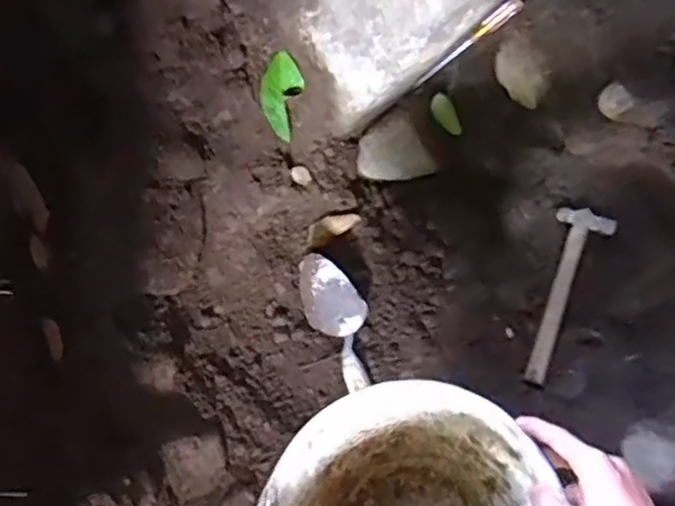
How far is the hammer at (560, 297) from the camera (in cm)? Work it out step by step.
Opposite edges: (603, 215), (526, 381)
Actual size across the view ≈ 26.7 cm
Size in the image = √((603 − 526)² + (381 − 215)²) = 183 px
Focal length ≈ 680 px
Distance = focal length × actual size ÷ size in the image = 680 × 26.7 ÷ 183 = 99.2 cm
